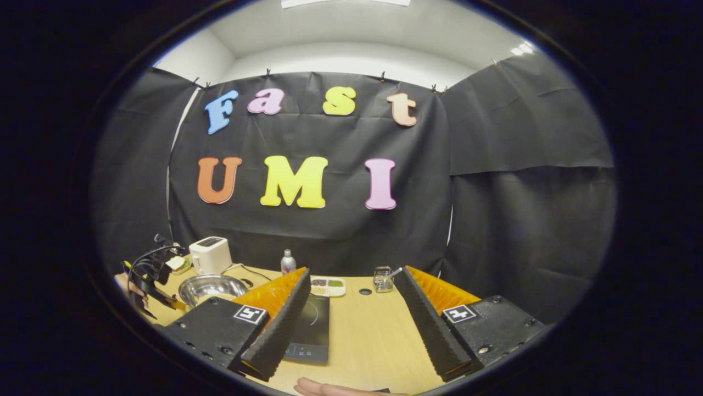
**how far away is pixel (371, 249) from the camera in this shot
In mm, please. Digits only.**
912

**Can you tell how far pixel (376, 124) is from the camera in mm? Digits only.**
917

**Give me the depth of pixel (448, 184). In mm, please. Digits only.**
906

**Determine the distance from pixel (371, 249) to pixel (394, 327). In mm, please. Digits only.**
532

**How far is pixel (351, 291) from where the picture was taken in mm? Digits only.**
644

**pixel (394, 327) further than 300 millimeters from cam
(yes/no)**
yes

